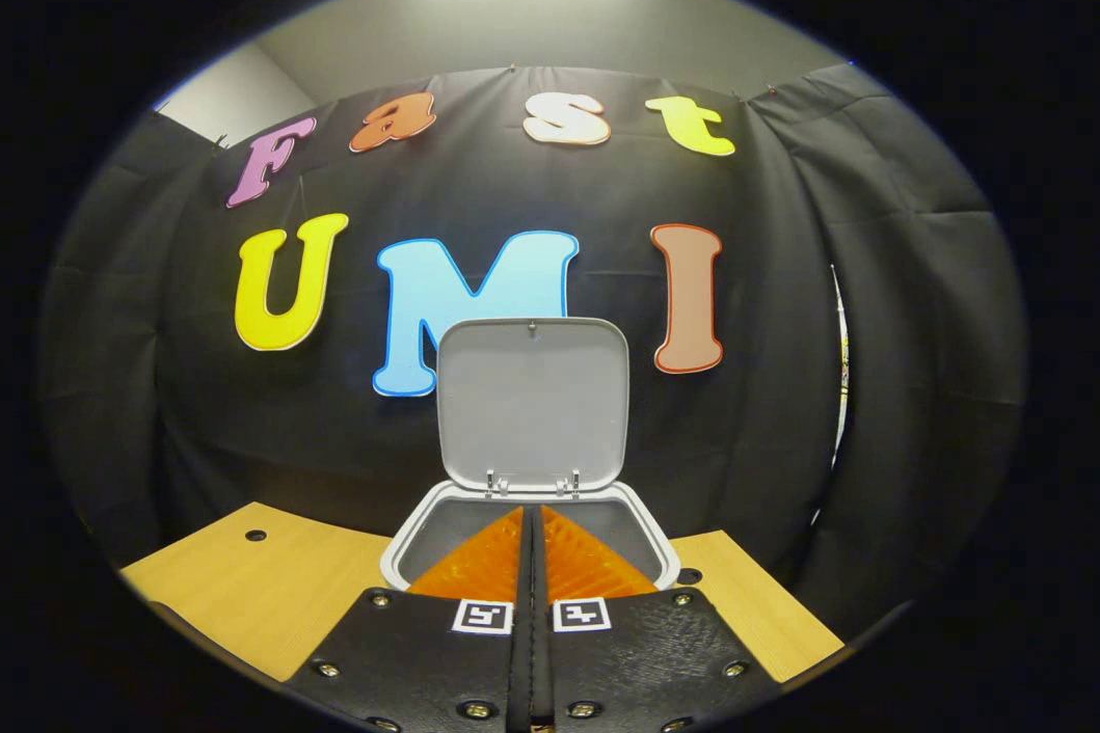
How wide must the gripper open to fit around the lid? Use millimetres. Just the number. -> 184
